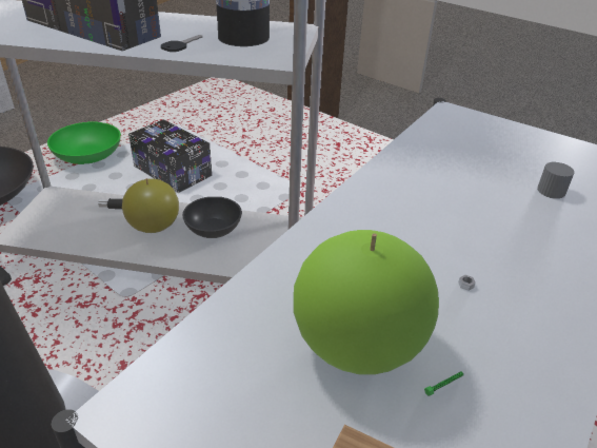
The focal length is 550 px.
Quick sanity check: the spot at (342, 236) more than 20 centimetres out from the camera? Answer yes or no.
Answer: Yes.
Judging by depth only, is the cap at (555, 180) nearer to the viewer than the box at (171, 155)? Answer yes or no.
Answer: Yes.
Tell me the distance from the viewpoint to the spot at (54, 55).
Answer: 60.3 centimetres.
